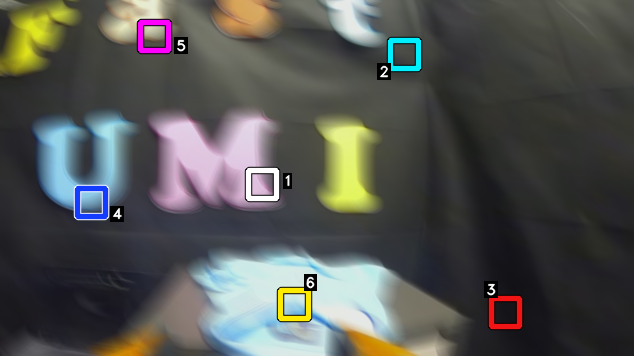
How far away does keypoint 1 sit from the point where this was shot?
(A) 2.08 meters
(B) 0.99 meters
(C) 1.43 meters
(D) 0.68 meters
(B)
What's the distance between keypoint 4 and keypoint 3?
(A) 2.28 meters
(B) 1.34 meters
(B)
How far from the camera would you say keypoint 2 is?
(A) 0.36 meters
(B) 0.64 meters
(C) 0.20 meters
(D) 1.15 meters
(D)
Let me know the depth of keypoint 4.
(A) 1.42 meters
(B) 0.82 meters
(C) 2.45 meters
(B)
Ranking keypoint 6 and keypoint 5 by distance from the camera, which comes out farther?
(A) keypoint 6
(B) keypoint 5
(B)
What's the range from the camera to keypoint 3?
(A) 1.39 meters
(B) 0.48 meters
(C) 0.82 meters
(C)
